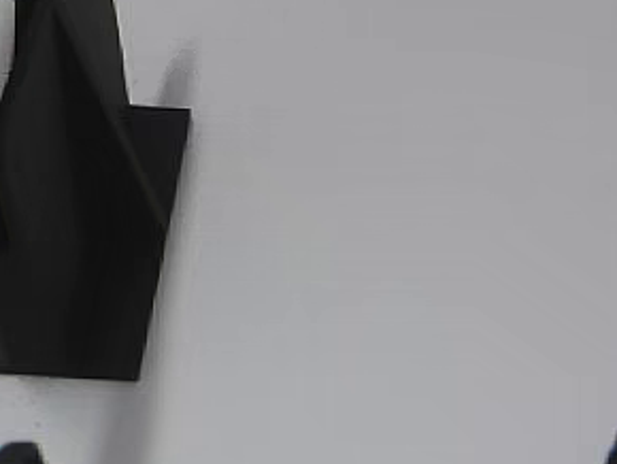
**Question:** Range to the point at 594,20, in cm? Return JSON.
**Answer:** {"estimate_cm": 57.6}

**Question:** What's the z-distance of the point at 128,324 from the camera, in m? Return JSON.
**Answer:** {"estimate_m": 0.430}

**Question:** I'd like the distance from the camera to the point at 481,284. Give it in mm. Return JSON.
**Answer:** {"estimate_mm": 452}

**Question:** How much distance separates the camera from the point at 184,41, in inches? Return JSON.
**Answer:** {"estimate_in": 21.8}

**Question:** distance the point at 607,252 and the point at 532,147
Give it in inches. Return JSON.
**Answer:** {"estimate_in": 2.8}

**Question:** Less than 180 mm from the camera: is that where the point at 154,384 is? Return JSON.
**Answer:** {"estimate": false}

